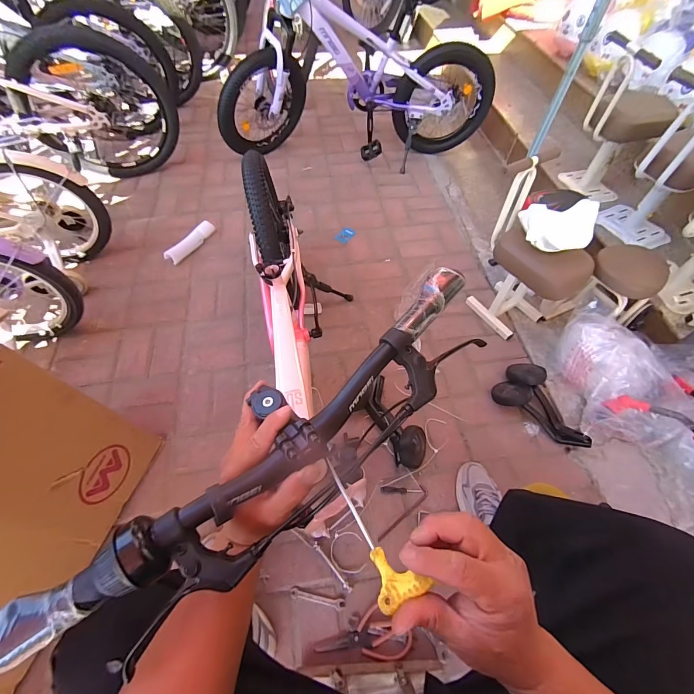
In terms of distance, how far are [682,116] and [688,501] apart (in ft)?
3.300

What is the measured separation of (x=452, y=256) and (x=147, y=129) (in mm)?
1568

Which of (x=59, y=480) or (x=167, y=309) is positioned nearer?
(x=59, y=480)

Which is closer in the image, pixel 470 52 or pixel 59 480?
pixel 59 480

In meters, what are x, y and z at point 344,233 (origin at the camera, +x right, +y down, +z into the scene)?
(-0.008, -0.463, 1.376)

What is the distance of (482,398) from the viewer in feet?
3.339

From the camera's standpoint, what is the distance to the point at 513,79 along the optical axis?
6.014ft

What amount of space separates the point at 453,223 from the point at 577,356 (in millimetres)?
747

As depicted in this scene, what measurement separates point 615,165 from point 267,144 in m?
1.462

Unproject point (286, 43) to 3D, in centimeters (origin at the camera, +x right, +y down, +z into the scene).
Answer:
(-21.6, -108.6, 121.0)

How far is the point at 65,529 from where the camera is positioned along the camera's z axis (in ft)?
2.197

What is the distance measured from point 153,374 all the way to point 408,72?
1.487 meters

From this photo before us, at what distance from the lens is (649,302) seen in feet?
3.402

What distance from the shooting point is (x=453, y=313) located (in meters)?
1.238

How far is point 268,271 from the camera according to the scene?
729mm

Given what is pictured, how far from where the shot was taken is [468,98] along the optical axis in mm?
1458

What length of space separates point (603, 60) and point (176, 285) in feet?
6.142

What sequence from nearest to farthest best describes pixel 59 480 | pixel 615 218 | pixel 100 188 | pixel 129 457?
1. pixel 59 480
2. pixel 129 457
3. pixel 615 218
4. pixel 100 188

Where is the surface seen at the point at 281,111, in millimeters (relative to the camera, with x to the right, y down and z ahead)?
(-279, -997, 1434)

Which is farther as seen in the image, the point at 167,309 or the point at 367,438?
the point at 167,309

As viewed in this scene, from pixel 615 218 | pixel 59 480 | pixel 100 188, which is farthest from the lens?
pixel 100 188

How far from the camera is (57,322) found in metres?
1.018

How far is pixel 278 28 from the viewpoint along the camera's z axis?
47.30 inches
